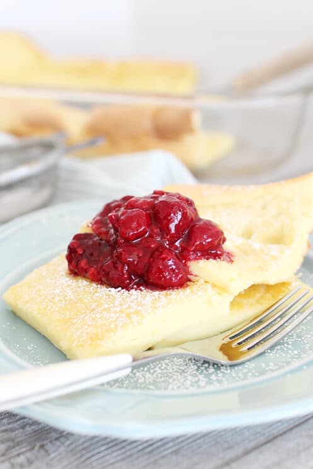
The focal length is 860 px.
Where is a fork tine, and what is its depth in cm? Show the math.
Position in the image: (262, 315)
Edge pixels: (228, 339), (301, 287)
Size in the image = √((301 − 228)² + (339 − 287)²) = 90 px
Real size ≈ 3.7 cm
Distance = focal length × real size / size in the image = 860 × 3.7 / 90 = 35.4 cm
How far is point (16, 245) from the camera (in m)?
0.42
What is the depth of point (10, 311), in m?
0.37
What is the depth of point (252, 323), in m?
0.35
